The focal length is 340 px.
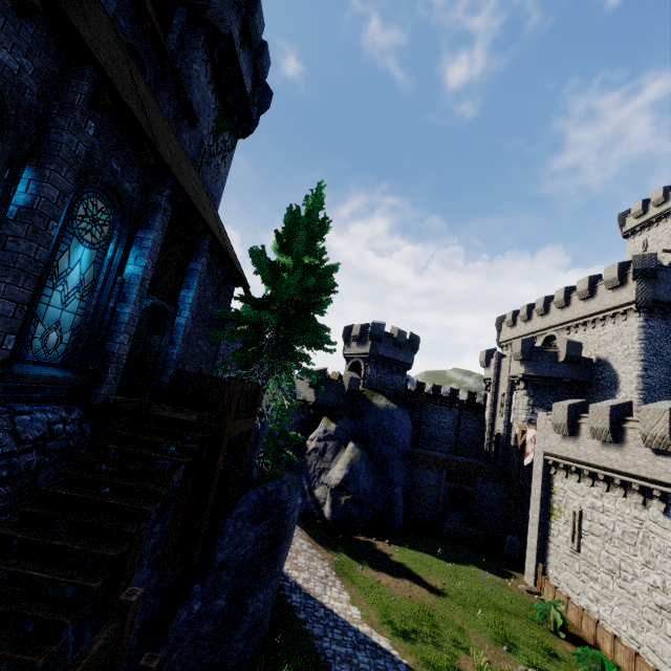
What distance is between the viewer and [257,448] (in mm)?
17438

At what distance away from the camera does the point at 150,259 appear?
843 cm

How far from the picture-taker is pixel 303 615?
14297 millimetres

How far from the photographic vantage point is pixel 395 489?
27625 millimetres

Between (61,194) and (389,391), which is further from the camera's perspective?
(389,391)

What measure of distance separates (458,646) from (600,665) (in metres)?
6.02

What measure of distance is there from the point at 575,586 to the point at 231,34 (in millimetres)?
33579

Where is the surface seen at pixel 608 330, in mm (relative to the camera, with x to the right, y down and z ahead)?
(22018, -380, 27047)

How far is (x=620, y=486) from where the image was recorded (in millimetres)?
16641

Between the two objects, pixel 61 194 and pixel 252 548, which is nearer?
pixel 61 194

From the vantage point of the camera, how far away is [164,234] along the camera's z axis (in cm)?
881

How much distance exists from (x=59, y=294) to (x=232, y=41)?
664 inches

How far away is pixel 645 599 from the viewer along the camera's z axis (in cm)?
1462

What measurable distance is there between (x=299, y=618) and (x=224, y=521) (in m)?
7.71

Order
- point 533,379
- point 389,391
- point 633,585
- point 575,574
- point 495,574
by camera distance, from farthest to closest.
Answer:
point 389,391, point 533,379, point 495,574, point 575,574, point 633,585

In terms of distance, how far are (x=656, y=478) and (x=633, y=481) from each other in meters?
1.29

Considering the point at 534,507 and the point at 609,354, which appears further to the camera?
the point at 609,354

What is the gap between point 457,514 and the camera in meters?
31.1

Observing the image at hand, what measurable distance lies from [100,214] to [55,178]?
1.83 m

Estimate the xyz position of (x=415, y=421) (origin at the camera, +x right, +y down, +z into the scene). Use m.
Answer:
(8.82, 9.51, 36.88)

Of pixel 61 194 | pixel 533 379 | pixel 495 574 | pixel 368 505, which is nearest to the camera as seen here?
pixel 61 194

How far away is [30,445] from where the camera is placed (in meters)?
5.75

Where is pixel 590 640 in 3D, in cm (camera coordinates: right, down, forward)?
(1261, 1505, 1658)
